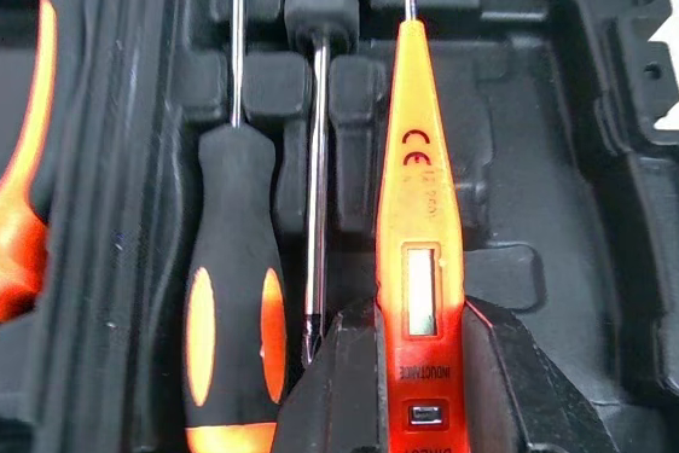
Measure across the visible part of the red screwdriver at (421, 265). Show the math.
Real span ≈ 1.6 cm
Opposite edges: (377, 267), (463, 264)
Span in the image = √((463 - 377)² + (267 - 264)²) = 86 px
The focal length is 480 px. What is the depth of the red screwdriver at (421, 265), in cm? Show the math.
Distance = focal length × real span / span in the image = 480 × 1.6 / 86 = 8.9 cm
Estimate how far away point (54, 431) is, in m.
0.094
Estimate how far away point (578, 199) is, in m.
0.134
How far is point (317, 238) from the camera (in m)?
0.116
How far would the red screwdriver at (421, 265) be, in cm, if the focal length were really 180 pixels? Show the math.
Distance = focal length × real span / span in the image = 180 × 1.6 / 86 = 3.3 cm
